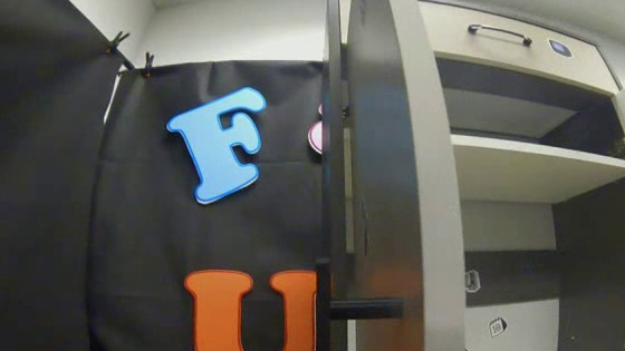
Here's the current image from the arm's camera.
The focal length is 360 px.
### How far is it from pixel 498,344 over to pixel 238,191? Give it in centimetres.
About 66 cm apart.

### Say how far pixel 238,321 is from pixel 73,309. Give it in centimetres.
Estimated: 34 cm.

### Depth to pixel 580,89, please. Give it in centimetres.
Estimated at 43 cm.

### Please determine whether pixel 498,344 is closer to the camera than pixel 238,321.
yes

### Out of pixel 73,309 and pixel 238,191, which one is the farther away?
Pixel 238,191 is the more distant one.

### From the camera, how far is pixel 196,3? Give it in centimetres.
I'd say 146 cm.

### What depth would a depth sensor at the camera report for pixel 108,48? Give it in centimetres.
Estimated at 78 cm.

